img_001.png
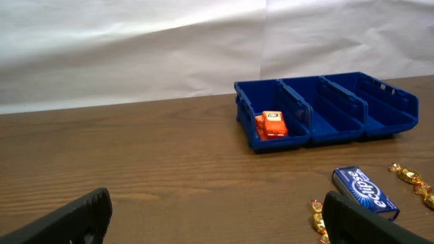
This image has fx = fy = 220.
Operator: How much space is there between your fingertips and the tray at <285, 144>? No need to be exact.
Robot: 12 inches
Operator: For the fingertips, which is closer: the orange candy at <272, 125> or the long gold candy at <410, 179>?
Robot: the orange candy
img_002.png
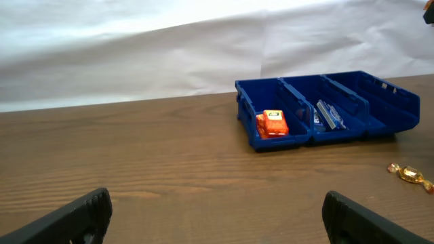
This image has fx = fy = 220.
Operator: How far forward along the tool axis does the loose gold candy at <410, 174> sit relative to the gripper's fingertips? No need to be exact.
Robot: 8 inches
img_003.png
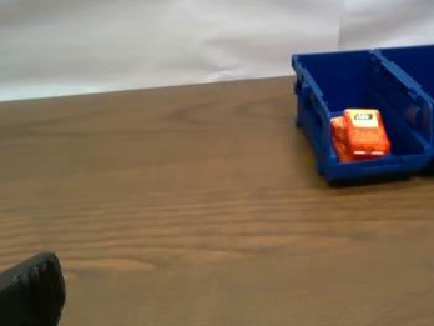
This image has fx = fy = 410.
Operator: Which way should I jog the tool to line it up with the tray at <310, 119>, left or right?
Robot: right
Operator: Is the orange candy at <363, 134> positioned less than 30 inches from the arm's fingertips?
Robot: yes
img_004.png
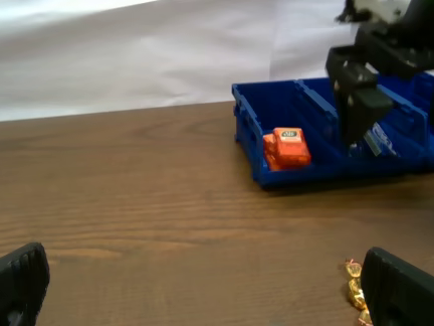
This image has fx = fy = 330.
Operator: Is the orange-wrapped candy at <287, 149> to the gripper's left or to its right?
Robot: right
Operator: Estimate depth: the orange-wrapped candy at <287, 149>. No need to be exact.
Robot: 15 inches
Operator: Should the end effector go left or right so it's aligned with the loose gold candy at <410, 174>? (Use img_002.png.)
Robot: right
